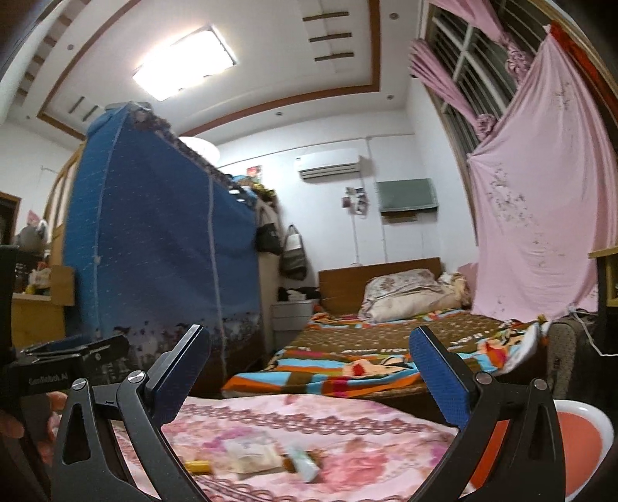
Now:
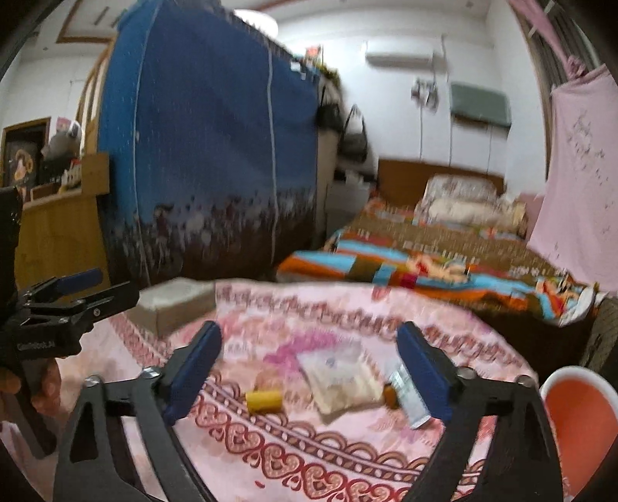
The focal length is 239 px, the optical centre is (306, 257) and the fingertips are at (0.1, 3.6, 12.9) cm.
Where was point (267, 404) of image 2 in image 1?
[202, 469]
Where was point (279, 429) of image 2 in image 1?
[209, 482]
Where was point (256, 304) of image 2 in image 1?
[199, 413]
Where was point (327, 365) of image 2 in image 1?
[243, 446]
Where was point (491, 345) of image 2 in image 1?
[388, 421]
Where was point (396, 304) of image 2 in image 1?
[303, 405]
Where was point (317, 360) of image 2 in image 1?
[236, 443]
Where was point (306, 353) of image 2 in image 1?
[229, 440]
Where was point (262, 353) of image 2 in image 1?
[201, 442]
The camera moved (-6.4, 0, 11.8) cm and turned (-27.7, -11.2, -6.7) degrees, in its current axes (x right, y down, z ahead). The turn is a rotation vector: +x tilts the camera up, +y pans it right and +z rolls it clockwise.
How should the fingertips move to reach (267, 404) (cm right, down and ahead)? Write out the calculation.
Match in image 1: (202, 469)
Lens distortion: too large to triangulate
Depth ≈ 15.8 cm
Right of the camera ≈ -3.1 cm
Down from the camera ≈ 11.5 cm
Offset = (right, down, depth) − fingertips = (-3.1, 11.5, 15.8) − (0.1, 3.6, 12.9) = (-3.2, 7.9, 2.9) cm
Between the fingers? no
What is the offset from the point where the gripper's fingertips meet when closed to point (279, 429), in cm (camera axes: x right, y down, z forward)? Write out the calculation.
Match in image 1: (209, 482)
Lens distortion: too large to triangulate
Depth ≈ 14.2 cm
Right of the camera ≈ -2.0 cm
Down from the camera ≈ 12.8 cm
Offset = (right, down, depth) − fingertips = (-2.0, 12.8, 14.2) − (0.1, 3.6, 12.9) = (-2.1, 9.2, 1.3) cm
Between the fingers? no
